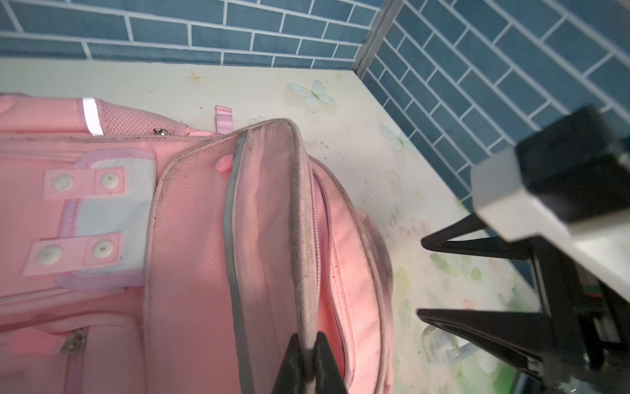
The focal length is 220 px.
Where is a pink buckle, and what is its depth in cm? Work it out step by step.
Pixel: (62, 255)
Edge pixels: (70, 237), (74, 270)
Size in pixels = √((74 − 70)² + (270 − 237)²) = 33 px
Actual size ≈ 2.6 cm
Distance from the camera = focal length × actual size / size in pixels = 220 × 2.6 / 33 = 17.3 cm
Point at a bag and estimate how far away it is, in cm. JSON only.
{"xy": [187, 245], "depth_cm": 18.8}
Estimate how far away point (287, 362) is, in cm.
7.5
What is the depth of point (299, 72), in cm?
53.5
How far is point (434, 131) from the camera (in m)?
0.592
